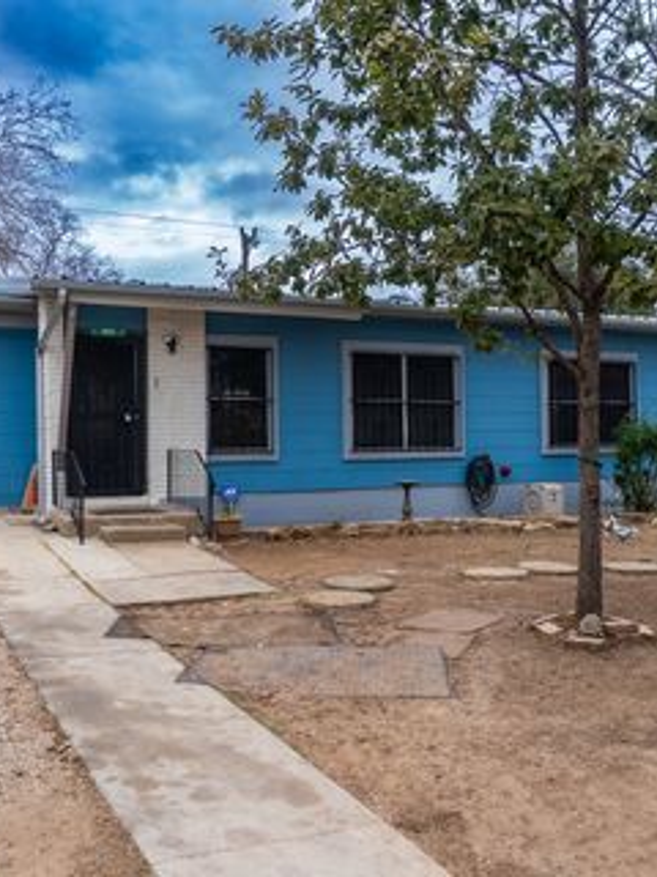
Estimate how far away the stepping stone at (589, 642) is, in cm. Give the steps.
Edge pixels: (563, 638), (611, 645)
Real size ≈ 28.4 cm
Size in the image = √((611 − 563)² + (645 − 638)²) = 49 px
Focal length ≈ 950 px
Distance = focal length × real size / size in the image = 950 × 28.4 / 49 = 550.6 cm
